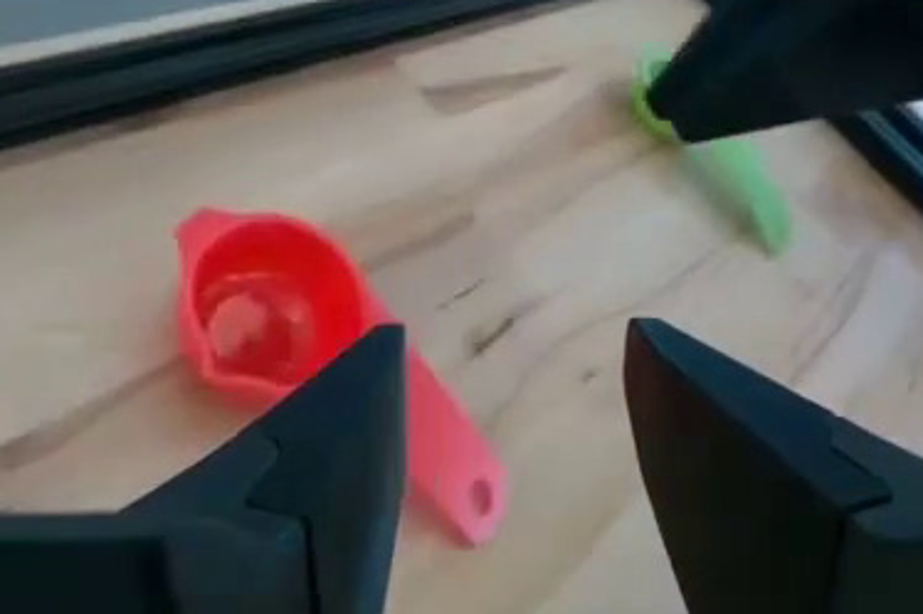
1. If the gripper were to line up with the pink cup at (265, 297), would it shift left or right?
Left.
2. How far does the TCP still need to travel forward to reach the level of the pink cup at (265, 297)? Roughly is fine.
155 mm.
